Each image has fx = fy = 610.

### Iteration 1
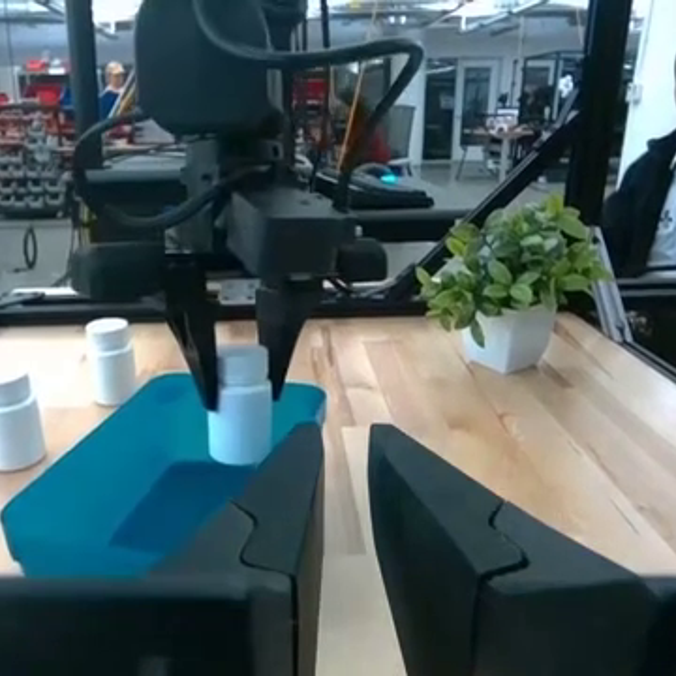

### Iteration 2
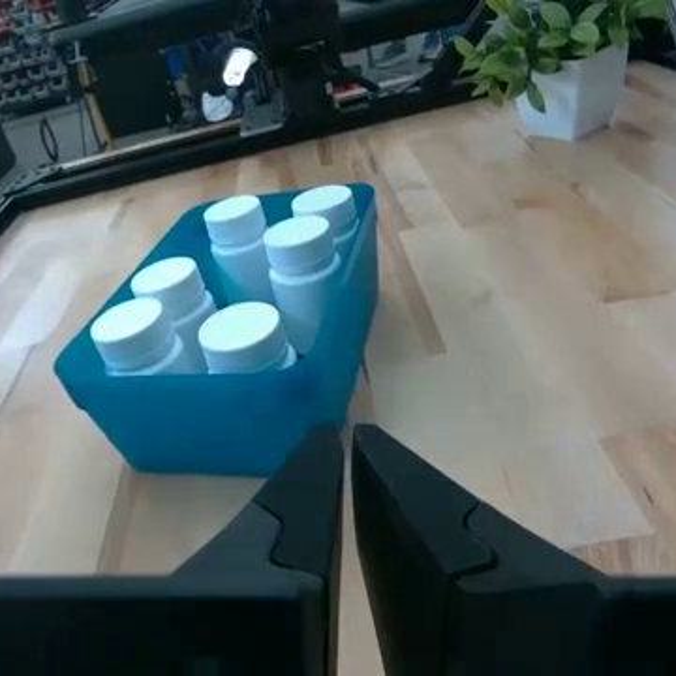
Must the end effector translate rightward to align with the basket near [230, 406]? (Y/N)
N

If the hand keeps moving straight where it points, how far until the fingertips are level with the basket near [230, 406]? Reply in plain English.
Around 134 mm forward.

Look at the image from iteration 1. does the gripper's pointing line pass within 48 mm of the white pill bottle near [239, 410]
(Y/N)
N

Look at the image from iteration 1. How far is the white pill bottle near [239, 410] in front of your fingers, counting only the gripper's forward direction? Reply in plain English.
238 mm from the fingertips.

